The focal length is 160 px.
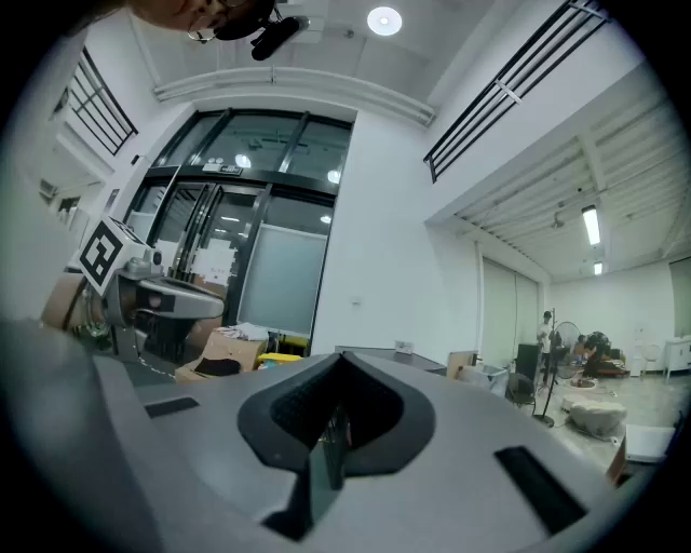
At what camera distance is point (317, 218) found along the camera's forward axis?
7.134 ft

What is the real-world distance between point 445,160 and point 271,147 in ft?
9.294

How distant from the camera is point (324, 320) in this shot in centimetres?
158.3

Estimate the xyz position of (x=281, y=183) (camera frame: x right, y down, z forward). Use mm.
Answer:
(-896, -1249, 1962)

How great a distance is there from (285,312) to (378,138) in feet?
9.875

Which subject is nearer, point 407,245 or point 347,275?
point 347,275

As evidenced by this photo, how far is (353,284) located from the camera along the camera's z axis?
1717 millimetres

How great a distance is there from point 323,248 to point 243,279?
3.434 feet

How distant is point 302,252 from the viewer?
2.011 meters

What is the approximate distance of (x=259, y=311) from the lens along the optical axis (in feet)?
5.825

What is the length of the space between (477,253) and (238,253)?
3.579 m

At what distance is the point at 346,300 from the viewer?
65.76 inches

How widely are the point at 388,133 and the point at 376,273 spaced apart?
2.587 m

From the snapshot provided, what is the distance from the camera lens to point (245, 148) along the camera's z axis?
6.921ft

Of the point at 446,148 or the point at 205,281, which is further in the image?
the point at 446,148

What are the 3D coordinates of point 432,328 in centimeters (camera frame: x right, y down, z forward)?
(107.5, 68.2, 186.6)

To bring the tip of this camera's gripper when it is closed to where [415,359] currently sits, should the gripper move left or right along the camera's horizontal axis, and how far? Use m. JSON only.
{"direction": "right", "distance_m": 0.463}

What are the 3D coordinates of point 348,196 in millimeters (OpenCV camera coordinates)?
(13, -966, 1882)

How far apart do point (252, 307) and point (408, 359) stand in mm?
1736

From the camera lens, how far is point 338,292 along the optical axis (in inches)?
65.54

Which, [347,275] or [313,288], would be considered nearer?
[347,275]

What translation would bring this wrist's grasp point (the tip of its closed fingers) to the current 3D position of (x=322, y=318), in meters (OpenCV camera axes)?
(-0.240, 0.378, 1.475)

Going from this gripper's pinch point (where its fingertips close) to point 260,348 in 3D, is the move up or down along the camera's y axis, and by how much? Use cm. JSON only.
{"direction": "down", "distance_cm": 63.3}

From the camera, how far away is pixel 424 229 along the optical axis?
2.080 metres

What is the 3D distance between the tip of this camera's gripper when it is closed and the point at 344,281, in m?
1.593
